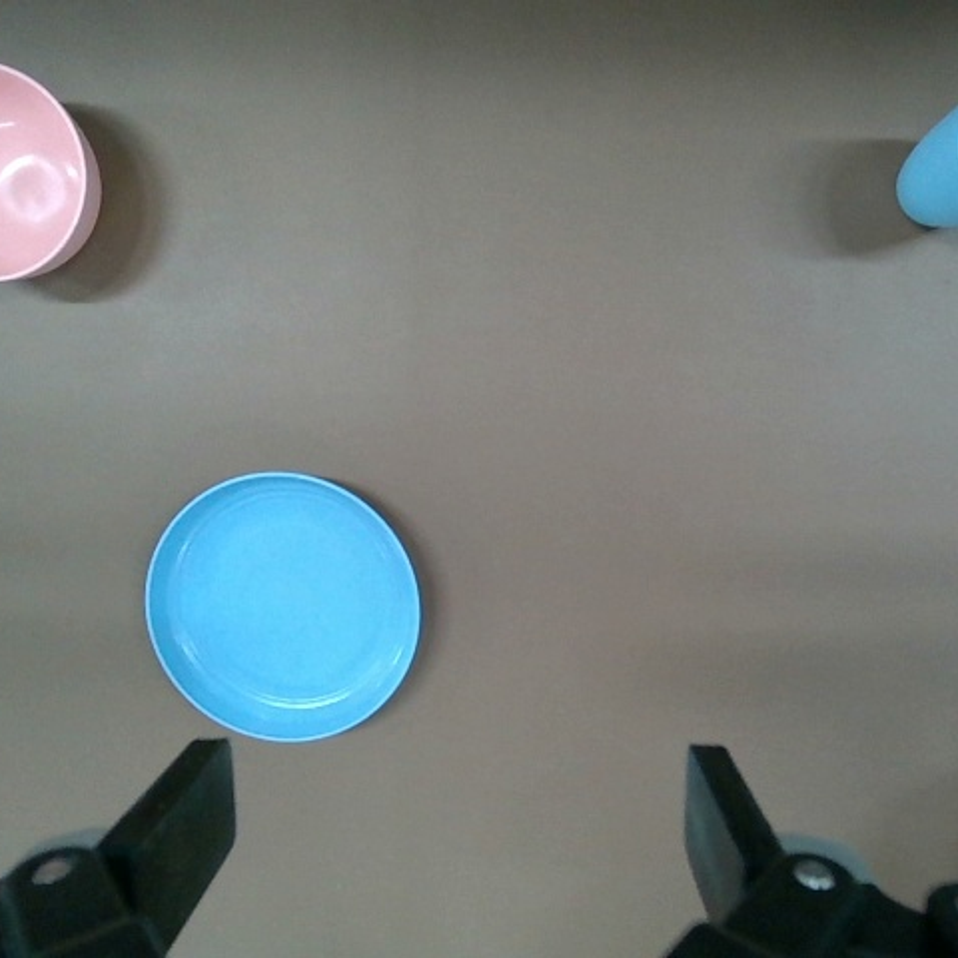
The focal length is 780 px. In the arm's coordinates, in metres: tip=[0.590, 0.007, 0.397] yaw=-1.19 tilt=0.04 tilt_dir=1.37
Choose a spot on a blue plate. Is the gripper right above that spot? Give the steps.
Blue plate: at (280, 589)
Where the gripper would land: (517, 514)
Gap right in the picture ≈ -0.175 m
Gap up in the picture ≈ -0.054 m
Picture right, in the arm's axes = (cos(yaw), sin(yaw)) = (cos(-1.19), sin(-1.19)) = (0.372, -0.928)
Picture up, in the arm's axes = (-sin(yaw), cos(yaw)) = (0.928, 0.372)
Move = gap right * picture right + gap up * picture up = -0.175 * (0.372, -0.928) + (-0.054) * (0.928, 0.372) = (-0.115, 0.142) m
Target = tip + move = (0.590, 0.007) + (-0.115, 0.142) = (0.475, 0.149) m
Length of the move = sqrt((-0.115)^2 + 0.142^2) = 0.183 m
Lined up (within 0.02 m)? 0.183 >= 0.02, so no
